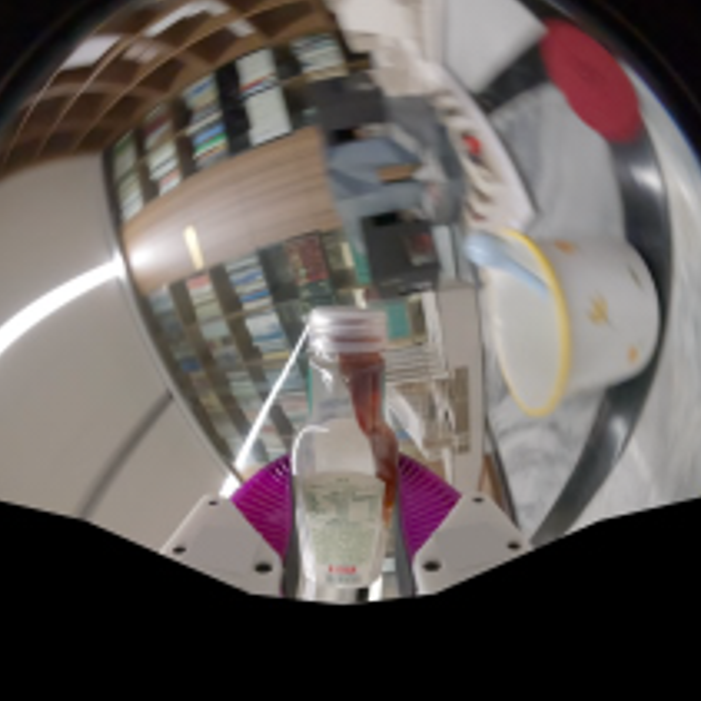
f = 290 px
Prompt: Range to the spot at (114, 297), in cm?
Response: ~207.1 centimeters

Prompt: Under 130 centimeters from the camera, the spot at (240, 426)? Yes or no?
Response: no

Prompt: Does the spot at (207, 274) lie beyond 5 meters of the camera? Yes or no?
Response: no

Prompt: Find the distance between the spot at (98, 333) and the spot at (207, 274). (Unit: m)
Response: ~1.246 meters

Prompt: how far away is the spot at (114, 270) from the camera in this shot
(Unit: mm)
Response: ~2039 millimeters

